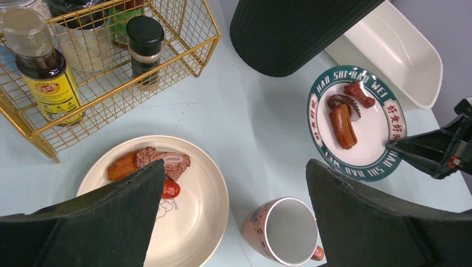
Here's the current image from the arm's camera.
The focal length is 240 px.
What is the fingertip distance to the yellow-labelled bottle located at 42,64?
0.194m
What is the fingertip distance to the plate located at 366,162?
0.329m
What is the fingertip distance to the mug located at 279,231?
0.260m
What is the fingertip distance to the sausage located at 344,133?
0.292m
